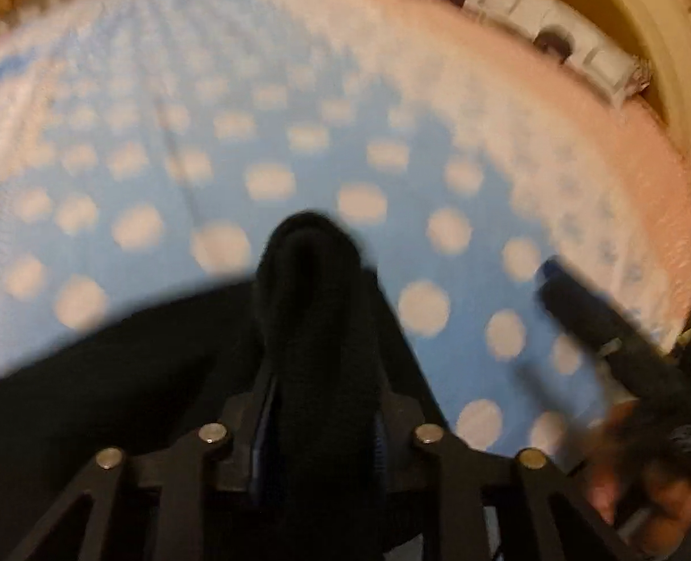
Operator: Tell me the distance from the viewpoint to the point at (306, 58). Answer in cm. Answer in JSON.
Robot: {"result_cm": 32.8}
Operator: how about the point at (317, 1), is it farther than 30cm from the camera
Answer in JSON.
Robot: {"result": true}
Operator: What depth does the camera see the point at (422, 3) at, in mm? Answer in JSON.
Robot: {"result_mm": 571}
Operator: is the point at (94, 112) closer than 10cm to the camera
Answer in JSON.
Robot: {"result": false}
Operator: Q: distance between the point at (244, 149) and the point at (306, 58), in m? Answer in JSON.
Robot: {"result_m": 0.184}
